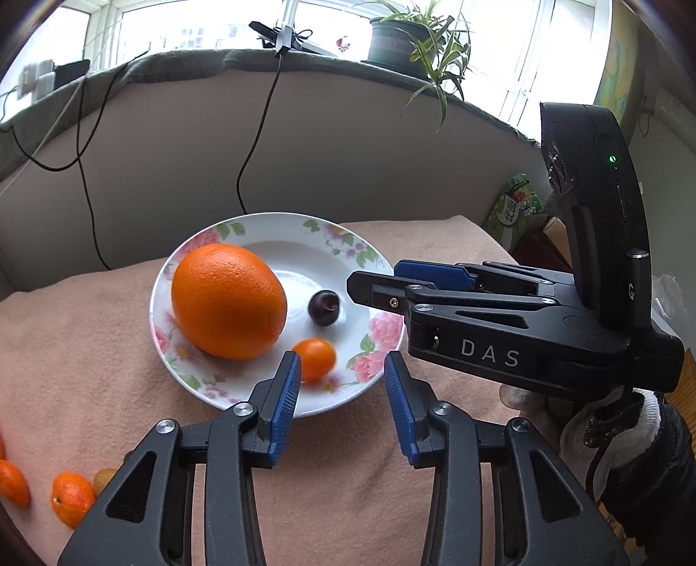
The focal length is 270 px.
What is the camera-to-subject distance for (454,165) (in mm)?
497

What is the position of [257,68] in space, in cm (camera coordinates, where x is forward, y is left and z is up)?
(22.9, 10.3, 26.6)

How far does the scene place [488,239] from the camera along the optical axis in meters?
0.359

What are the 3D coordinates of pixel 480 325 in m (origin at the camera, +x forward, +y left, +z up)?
(0.076, -0.043, -0.011)

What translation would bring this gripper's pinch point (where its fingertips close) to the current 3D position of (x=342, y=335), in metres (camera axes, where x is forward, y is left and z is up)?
(0.053, 0.000, 0.003)

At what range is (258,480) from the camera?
11.5cm

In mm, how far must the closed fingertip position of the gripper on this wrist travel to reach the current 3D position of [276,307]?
45

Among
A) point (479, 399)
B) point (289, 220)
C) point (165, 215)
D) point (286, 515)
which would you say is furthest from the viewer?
point (165, 215)

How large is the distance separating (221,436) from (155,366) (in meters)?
0.119

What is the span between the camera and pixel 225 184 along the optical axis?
0.321 metres

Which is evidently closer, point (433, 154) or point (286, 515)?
point (286, 515)

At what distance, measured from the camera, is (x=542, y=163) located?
2.051 ft

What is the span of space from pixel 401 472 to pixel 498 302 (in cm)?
11.6

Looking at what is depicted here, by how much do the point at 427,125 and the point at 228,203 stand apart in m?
0.362

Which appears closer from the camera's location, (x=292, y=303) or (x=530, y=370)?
(x=530, y=370)

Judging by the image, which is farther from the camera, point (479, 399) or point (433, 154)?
point (433, 154)

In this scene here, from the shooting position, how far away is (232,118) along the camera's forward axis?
0.860 ft

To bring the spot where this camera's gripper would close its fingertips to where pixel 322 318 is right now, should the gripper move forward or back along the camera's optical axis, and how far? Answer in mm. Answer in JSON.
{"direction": "forward", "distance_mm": 54}

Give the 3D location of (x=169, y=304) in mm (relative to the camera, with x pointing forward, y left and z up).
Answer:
(150, 115, -10)

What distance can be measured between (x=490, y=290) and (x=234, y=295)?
144 millimetres

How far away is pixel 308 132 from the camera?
1.069 feet

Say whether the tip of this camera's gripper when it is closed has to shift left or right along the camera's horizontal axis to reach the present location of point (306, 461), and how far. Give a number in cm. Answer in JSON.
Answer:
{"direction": "left", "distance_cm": 2.1}

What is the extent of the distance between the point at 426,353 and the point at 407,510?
109 mm

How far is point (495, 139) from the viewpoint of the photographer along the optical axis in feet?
1.593

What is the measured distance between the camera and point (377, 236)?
29.7cm

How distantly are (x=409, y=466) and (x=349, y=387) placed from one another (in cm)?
6.8

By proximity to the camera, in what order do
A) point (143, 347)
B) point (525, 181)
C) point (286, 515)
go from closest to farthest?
point (286, 515) → point (143, 347) → point (525, 181)
